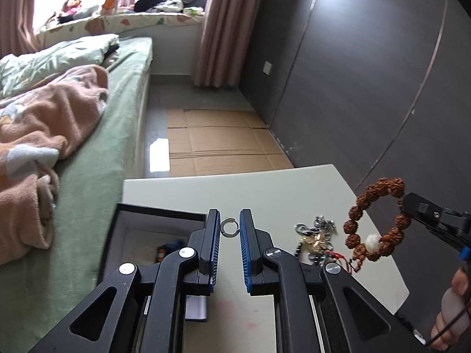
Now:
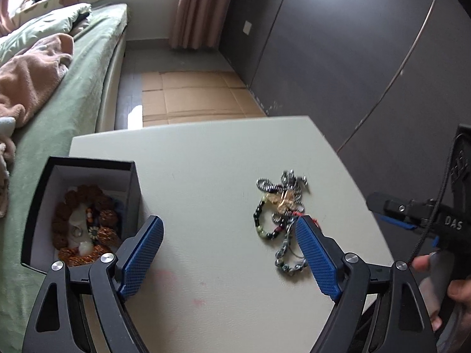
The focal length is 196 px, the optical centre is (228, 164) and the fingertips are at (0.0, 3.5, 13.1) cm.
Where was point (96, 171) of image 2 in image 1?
[165, 220]
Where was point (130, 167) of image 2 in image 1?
[204, 218]
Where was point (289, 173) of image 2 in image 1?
[320, 218]
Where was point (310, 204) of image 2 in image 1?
[338, 243]
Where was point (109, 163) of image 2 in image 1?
[179, 213]
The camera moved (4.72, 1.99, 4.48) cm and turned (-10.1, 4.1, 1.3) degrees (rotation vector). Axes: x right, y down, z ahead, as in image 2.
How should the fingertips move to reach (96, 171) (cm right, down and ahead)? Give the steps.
In image 1: (165, 220)
Lens distortion: too large to triangulate
Depth by eye ≈ 16.2 cm
Right of the camera ≈ -13.1 cm
Down from the camera ≈ 0.7 cm
Offset = (right, down, depth) - fingertips = (-13.1, 0.7, 16.2) - (0.0, 3.5, 13.1) = (-13.1, -2.8, 3.1) cm
Between the fingers? no
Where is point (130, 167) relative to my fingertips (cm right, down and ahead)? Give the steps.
In image 1: (204, 218)
Lens distortion: too large to triangulate
Depth by eye ≈ 16.3 cm
Right of the camera ≈ -8.9 cm
Down from the camera ≈ 0.3 cm
Offset = (right, down, depth) - fingertips = (-8.9, 0.3, 16.3) - (0.0, 3.5, 13.1) = (-8.9, -3.2, 3.2) cm
Between the fingers? no
